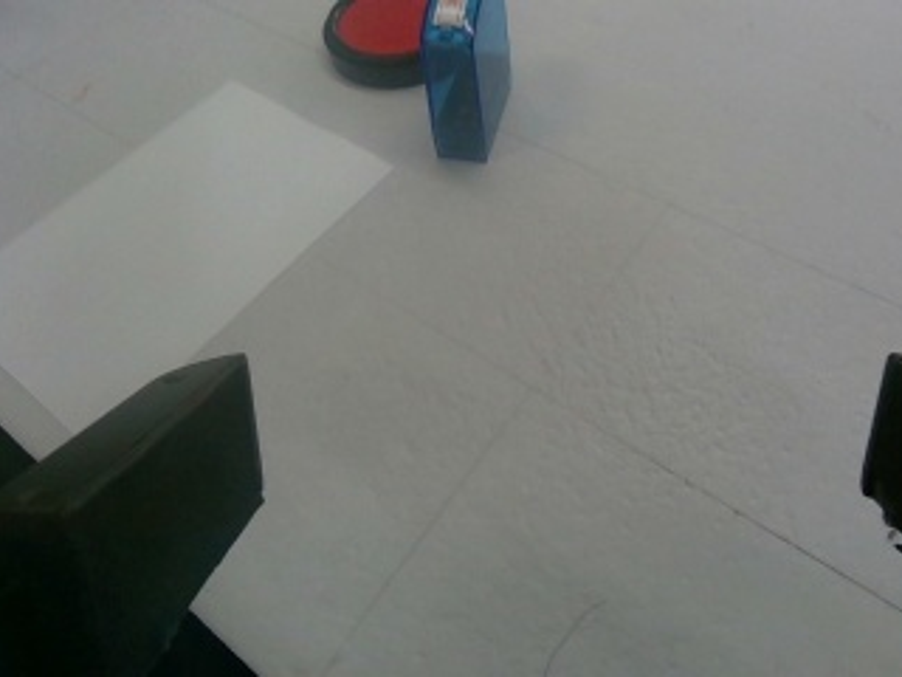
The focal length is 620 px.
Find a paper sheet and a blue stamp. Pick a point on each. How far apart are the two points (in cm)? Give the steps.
Paper sheet: at (162, 255), depth ~ 23.4 cm
Blue stamp: at (466, 77), depth ~ 21.4 cm
Gap in the image plane ~ 13.2 cm
Depth gap = 23.4 - 21.4 = 2.0 cm
Total distance = sqrt(gap in the image plane**2 + depth gap**2) = sqrt(13.2**2 + 2.0**2) = 13.4 cm
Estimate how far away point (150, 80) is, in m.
0.290
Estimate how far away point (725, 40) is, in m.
0.277
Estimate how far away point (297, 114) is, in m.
0.270
